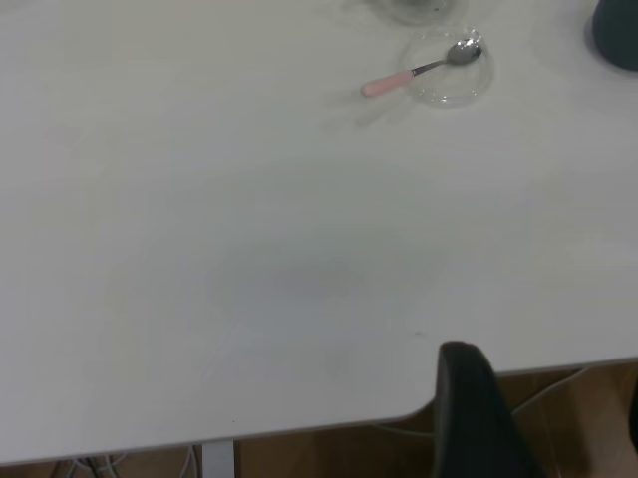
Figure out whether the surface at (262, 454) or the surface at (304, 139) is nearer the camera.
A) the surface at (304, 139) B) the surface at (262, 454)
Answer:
A
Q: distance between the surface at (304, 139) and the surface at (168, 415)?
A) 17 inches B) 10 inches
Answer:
B
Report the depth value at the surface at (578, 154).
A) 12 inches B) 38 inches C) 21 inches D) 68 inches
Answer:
C
